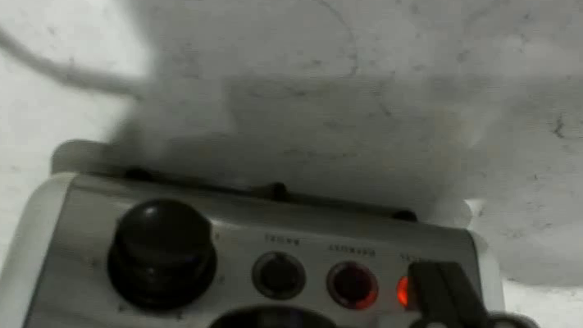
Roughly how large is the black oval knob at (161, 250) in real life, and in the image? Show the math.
Real size: about 3.0 cm
Endpoints: (161, 199), (161, 309)
Size in pixels = 309 - 199 = 110 px
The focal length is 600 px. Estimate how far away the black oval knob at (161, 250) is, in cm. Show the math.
Distance = focal length * real size / size in pixels = 600 * 3.0 / 110 = 16.4 cm
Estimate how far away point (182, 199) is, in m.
0.189
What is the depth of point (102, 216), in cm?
17.2
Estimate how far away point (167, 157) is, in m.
0.216
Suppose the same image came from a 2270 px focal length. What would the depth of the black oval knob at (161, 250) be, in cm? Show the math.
Distance = focal length * real size / size in pixels = 2270 * 3.0 / 110 = 61.9 cm
